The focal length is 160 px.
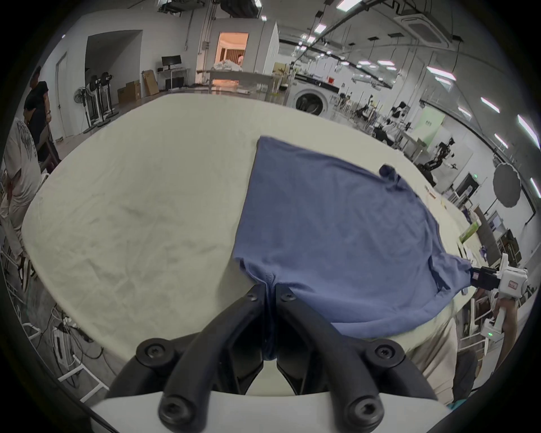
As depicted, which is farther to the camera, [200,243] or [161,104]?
[161,104]

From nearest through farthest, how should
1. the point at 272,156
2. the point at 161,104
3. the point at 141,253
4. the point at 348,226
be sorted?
the point at 141,253, the point at 348,226, the point at 272,156, the point at 161,104

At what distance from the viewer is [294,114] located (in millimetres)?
748

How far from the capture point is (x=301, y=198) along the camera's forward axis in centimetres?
30.6

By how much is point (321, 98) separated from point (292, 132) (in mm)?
1664

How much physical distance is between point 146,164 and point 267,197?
27.8 centimetres

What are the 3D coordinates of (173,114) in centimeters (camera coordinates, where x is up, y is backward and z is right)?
(41.9, -48.3, -39.9)

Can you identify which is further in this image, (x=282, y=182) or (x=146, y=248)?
(x=282, y=182)

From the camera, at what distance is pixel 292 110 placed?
0.804m

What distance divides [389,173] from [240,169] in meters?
0.516

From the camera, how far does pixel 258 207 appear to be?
10.48 inches

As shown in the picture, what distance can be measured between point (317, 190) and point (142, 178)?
0.368 metres

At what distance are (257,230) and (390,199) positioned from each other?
435mm

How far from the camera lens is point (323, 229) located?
0.885 feet

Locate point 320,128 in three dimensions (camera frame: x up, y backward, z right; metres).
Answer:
(0.418, -0.664, 0.237)

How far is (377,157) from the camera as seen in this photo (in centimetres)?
63.5

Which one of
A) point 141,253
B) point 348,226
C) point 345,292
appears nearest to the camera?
point 141,253

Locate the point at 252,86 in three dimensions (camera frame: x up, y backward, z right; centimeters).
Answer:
(512.7, -489.3, -71.1)

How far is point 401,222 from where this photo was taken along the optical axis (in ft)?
1.154

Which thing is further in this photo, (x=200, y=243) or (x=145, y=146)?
(x=145, y=146)

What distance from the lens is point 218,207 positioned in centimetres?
24.7

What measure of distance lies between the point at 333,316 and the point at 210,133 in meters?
0.502

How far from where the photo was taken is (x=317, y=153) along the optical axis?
1.417 feet
